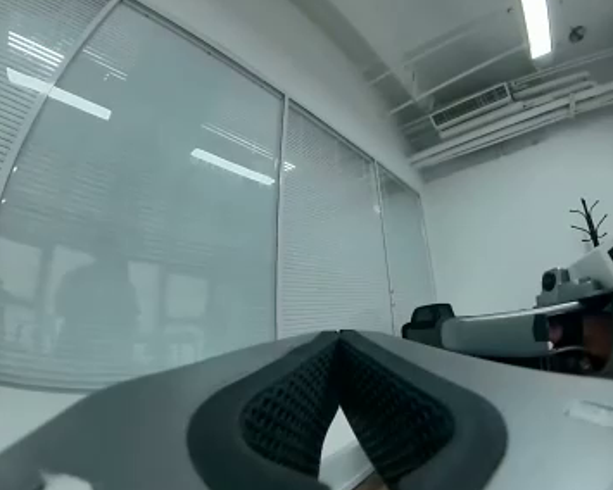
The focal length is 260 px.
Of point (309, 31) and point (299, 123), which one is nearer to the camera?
point (299, 123)

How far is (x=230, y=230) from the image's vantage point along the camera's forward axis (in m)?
1.113

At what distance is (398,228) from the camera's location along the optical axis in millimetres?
2286

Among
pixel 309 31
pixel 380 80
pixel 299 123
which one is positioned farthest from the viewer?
pixel 380 80

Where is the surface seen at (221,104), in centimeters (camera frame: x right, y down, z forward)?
(-43.9, -68.2, 115.4)

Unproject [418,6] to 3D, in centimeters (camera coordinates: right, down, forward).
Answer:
(93.7, -207.8, 154.0)

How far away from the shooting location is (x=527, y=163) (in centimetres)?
223.6

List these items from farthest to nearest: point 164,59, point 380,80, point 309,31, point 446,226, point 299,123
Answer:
point 446,226
point 380,80
point 309,31
point 299,123
point 164,59

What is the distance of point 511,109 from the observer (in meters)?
1.932

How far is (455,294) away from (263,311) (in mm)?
2336

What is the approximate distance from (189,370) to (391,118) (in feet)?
10.806

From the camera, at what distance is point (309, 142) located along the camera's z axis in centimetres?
159.5

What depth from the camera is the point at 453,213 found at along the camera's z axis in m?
2.782

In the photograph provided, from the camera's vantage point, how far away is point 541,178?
211.8 centimetres

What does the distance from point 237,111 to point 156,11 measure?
0.666m

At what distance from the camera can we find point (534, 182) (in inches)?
85.36

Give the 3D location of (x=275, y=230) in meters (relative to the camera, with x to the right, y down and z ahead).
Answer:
(-0.155, -0.071, 1.290)

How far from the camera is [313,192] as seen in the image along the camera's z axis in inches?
60.62

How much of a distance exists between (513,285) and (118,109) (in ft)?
10.914

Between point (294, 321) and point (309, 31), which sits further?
point (309, 31)

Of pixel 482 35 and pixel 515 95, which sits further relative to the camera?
pixel 515 95

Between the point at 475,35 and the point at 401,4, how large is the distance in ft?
2.874

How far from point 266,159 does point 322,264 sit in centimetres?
65.5
